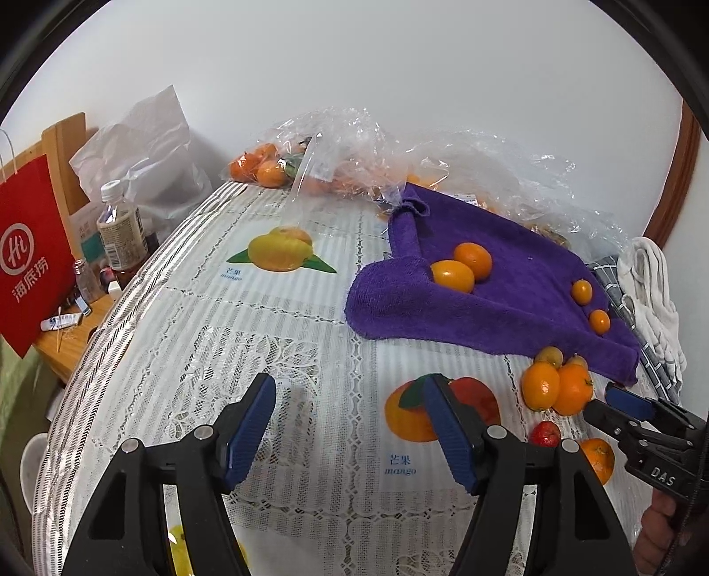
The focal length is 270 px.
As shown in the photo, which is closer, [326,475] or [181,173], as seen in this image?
[326,475]

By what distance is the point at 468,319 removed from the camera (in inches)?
6.95

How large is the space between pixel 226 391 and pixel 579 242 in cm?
56.8

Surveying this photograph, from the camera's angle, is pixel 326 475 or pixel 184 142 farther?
pixel 184 142

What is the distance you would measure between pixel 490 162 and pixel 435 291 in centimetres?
32.7

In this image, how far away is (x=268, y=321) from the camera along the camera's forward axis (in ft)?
0.557

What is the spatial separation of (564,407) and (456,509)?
0.118m

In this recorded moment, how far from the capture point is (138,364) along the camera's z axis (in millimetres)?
124

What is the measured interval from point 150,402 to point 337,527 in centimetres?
11.5

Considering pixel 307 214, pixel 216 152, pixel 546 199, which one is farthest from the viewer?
pixel 216 152

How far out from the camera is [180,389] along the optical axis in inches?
4.84

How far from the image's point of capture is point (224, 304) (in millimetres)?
171

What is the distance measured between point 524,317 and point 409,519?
157 millimetres

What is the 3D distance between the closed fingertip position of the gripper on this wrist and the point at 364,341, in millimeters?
48

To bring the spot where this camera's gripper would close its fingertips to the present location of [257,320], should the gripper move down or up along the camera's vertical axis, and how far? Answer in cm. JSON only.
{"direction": "up", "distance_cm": 2.7}

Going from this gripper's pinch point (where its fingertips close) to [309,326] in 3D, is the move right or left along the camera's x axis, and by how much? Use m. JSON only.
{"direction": "left", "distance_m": 0.026}

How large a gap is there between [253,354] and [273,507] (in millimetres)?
87

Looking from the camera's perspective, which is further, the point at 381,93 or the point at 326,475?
the point at 381,93

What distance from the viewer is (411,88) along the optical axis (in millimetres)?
312

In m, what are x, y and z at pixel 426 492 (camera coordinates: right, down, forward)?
(0.039, 0.095, 0.112)

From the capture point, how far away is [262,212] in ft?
0.857

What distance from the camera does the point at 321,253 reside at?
0.760ft

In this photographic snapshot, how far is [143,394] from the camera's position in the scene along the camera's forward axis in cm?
11.3

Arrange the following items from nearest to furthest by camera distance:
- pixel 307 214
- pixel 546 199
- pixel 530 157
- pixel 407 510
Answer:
1. pixel 407 510
2. pixel 307 214
3. pixel 530 157
4. pixel 546 199

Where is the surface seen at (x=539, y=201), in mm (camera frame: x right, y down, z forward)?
(308, -173, 342)

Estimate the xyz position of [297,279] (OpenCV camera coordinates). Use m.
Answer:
(-0.040, -0.021, 0.203)

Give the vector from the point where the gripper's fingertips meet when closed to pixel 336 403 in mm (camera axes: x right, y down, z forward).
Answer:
(-7, 17, 10)
